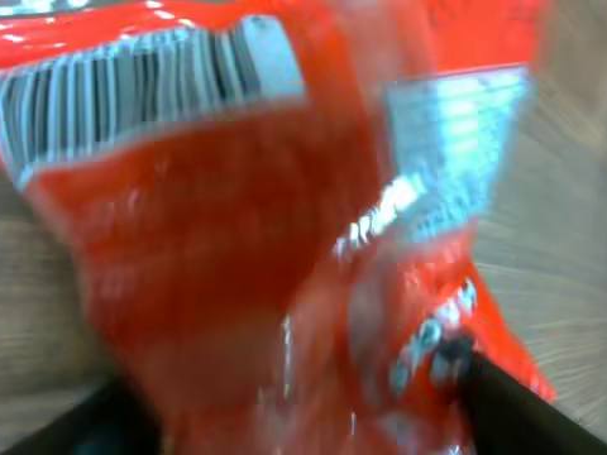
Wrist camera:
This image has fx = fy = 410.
Of the spot at pixel (87, 56) and the spot at pixel (555, 167), the shallower in depth is the spot at pixel (87, 56).
Of the spot at pixel (549, 118) and the spot at pixel (41, 54), the one sitting further away is the spot at pixel (549, 118).
From where the picture was taken, the spot at pixel (142, 383) is about eight centimetres away.
